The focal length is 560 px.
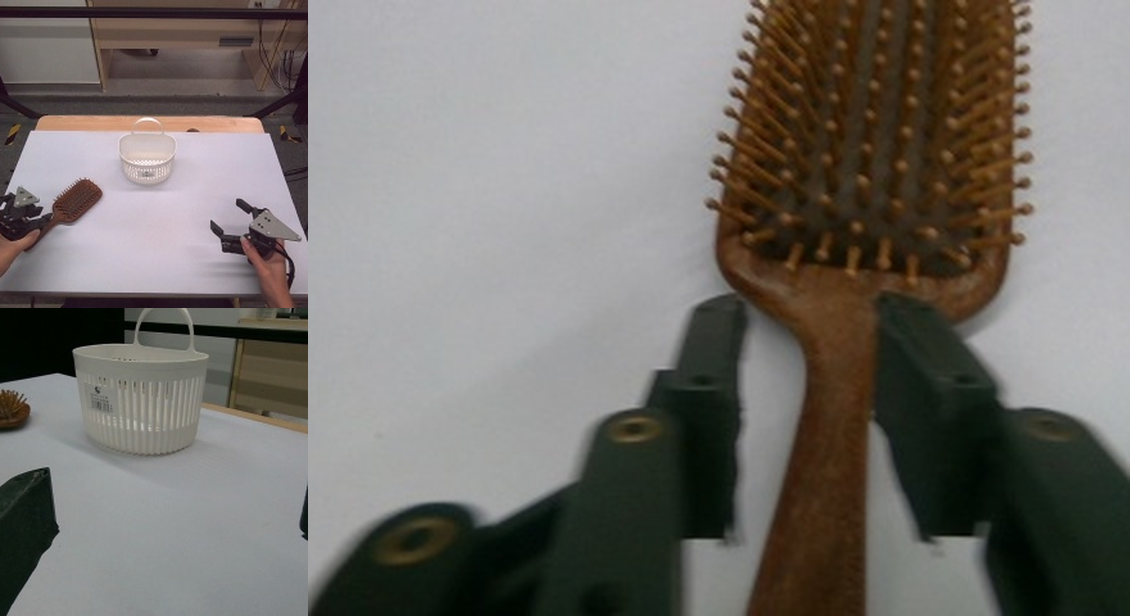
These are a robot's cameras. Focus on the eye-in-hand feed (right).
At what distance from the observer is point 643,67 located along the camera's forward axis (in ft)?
0.692

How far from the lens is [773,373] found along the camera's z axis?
159mm

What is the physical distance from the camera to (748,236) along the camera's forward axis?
15.0 cm

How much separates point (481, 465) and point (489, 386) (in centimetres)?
2.4

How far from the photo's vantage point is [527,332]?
0.587ft

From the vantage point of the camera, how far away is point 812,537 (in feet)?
0.398

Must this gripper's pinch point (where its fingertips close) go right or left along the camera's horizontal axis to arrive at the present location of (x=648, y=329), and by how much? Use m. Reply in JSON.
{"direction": "left", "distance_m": 0.038}

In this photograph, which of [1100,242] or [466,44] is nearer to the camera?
[1100,242]

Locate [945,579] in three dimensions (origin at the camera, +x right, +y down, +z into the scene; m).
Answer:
(0.056, 0.066, 0.132)

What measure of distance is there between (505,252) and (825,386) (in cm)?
12.2

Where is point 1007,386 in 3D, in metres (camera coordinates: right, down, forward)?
(0.078, 0.021, 0.145)

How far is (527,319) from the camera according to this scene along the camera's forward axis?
0.593 feet

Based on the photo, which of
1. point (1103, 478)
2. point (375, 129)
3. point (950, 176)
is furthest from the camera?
point (375, 129)

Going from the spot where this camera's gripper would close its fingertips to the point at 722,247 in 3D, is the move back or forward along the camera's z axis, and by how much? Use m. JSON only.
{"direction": "forward", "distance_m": 0.044}

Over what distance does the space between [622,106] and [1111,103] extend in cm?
16.4

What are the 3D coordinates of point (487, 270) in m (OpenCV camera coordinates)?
(-0.077, -0.012, 0.190)

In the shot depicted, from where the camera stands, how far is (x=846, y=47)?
0.164 metres

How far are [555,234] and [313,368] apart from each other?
0.292ft

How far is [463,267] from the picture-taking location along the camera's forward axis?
192 mm

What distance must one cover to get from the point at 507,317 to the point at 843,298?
0.108m

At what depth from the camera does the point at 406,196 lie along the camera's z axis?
0.685 ft

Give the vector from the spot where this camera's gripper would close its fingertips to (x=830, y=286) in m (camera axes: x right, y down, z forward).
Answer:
(0.012, -0.013, 0.031)

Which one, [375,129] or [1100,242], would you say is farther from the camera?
[375,129]

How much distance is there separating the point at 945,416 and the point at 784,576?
0.072 metres

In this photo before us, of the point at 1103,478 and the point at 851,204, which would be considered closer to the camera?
the point at 1103,478

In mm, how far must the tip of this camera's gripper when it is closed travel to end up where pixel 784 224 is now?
44

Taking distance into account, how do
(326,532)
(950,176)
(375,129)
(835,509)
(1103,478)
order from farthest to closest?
1. (375,129)
2. (326,532)
3. (950,176)
4. (835,509)
5. (1103,478)
